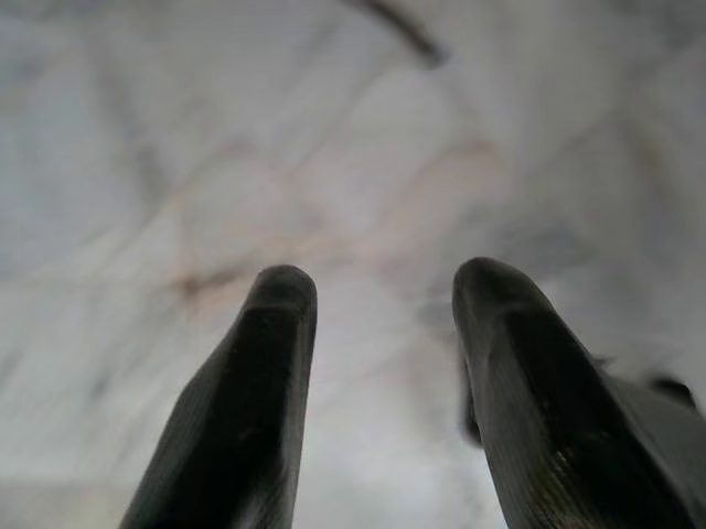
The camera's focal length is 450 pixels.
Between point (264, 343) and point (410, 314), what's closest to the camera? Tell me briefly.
Pretty sure it's point (264, 343).
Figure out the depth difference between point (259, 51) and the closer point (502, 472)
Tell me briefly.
Approximately 72.1 centimetres.
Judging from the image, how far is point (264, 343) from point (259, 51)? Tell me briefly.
~84.2 centimetres
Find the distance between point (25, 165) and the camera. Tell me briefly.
Close to 80.7 centimetres.
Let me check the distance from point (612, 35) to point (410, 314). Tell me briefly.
It's about 61.6 centimetres.
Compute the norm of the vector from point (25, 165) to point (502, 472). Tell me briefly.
approx 99.2 centimetres
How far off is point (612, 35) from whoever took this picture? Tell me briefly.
Depth: 78.0 centimetres.
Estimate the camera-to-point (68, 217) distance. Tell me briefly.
It's 79.1 centimetres away.
